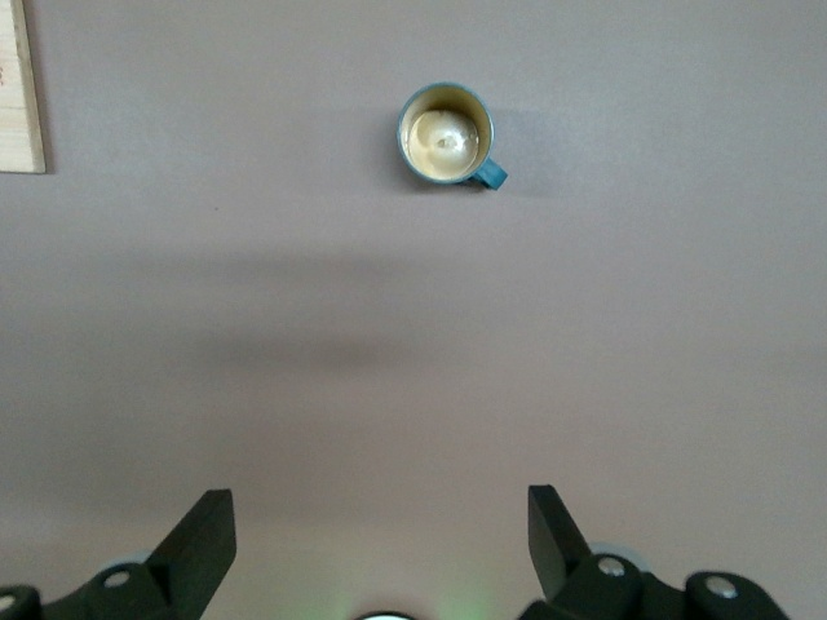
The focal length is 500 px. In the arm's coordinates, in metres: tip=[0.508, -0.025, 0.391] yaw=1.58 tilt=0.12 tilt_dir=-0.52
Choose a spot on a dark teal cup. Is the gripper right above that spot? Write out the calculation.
Dark teal cup: at (446, 134)
Where the gripper would land: (425, 286)
Error right in the picture ≈ 0.023 m
Error up in the picture ≈ 0.159 m
Picture right, in the arm's axes = (cos(yaw), sin(yaw)) = (cos(1.58), sin(1.58)) = (-0.009, 1.000)
Picture up, in the arm's axes = (-sin(yaw), cos(yaw)) = (-1.000, -0.009)
Move = error right × picture right + error up × picture up = 0.023 × (-0.009, 1.000) + 0.159 × (-1.000, -0.009) = (-0.159, 0.022) m
Target = tip + move = (0.508, -0.025) + (-0.159, 0.022) = (0.349, -0.003) m
Length of the move = √((-0.159)² + 0.022²) = 0.161 m
Lined up (within 0.02 m)? 0.161 ≥ 0.02, so no
